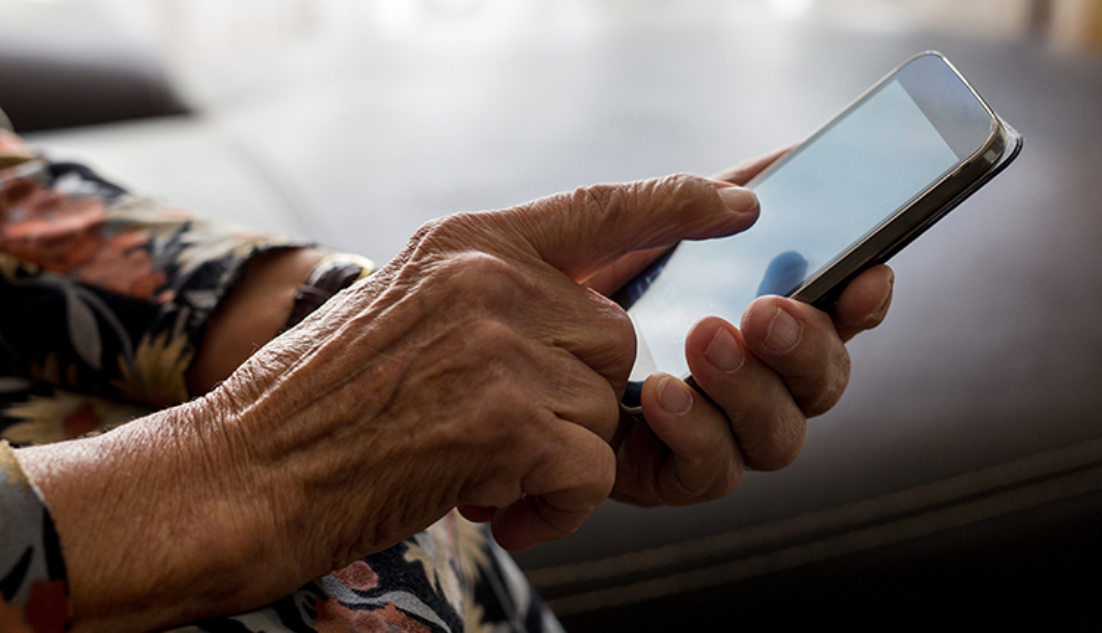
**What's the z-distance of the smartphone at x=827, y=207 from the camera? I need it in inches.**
Somewhere near 12.0 in.

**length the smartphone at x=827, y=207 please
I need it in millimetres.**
I'd guess 130 mm.

